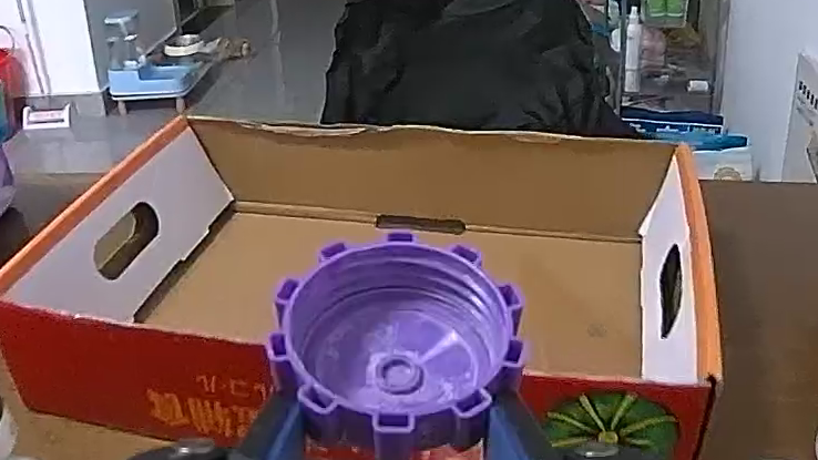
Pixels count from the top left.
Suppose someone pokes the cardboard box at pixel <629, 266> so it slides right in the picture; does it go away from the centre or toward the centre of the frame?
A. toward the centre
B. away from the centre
B. away from the centre
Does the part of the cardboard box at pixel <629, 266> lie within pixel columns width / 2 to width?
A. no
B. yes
B. yes
